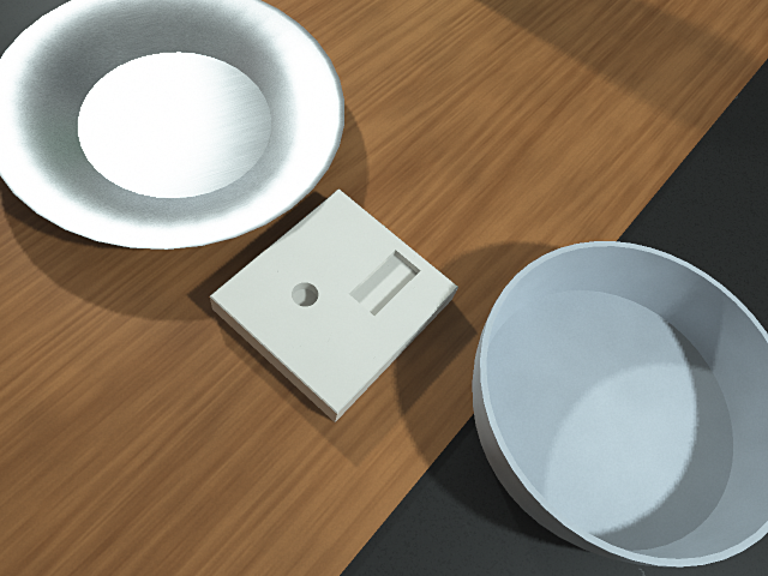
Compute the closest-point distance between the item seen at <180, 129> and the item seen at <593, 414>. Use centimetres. 9.0 cm
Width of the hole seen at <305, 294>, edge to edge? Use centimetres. 1.1 cm
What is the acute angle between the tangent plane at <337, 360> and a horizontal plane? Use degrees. 0°
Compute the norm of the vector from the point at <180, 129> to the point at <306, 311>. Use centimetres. 11.1 cm
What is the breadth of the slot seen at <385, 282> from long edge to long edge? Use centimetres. 1.4 cm
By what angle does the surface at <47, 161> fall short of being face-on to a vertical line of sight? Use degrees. 22°
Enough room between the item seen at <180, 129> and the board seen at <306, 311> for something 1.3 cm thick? no
